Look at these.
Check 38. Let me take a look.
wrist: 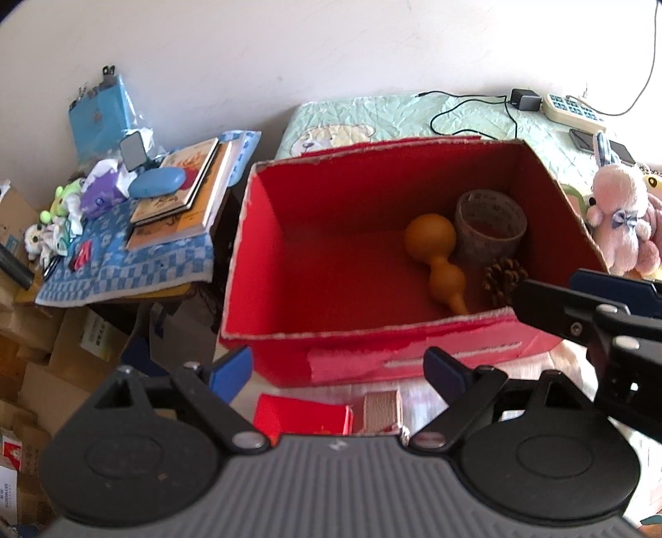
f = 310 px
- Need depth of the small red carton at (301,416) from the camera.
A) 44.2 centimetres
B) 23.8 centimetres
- B
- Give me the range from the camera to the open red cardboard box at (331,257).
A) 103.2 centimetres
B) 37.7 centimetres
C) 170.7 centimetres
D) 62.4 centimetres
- B
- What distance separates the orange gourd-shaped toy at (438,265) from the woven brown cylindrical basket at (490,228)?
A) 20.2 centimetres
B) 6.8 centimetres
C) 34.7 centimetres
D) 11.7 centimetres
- D
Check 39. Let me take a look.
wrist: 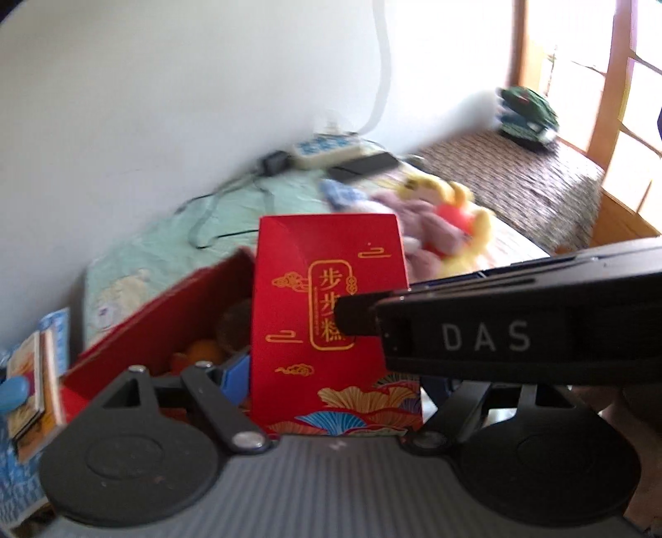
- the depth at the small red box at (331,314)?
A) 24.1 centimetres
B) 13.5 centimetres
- B
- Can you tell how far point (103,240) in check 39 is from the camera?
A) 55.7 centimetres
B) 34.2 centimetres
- A
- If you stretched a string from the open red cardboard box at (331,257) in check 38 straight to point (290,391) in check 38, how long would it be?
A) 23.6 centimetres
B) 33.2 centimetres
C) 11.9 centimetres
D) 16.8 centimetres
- D
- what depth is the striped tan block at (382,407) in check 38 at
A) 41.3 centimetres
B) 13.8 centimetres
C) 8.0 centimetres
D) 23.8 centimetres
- D
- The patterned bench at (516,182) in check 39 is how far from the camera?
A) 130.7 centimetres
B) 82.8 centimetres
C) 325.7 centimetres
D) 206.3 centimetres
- B
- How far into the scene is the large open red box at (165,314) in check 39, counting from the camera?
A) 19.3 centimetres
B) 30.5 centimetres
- B
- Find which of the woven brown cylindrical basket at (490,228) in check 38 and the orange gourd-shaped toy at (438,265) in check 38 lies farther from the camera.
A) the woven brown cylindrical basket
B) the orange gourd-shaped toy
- A
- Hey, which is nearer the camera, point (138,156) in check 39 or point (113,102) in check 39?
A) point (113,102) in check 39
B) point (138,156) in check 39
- A
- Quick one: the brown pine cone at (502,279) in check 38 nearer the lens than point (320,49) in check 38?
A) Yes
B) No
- A
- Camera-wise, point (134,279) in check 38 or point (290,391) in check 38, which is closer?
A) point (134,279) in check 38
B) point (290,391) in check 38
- B
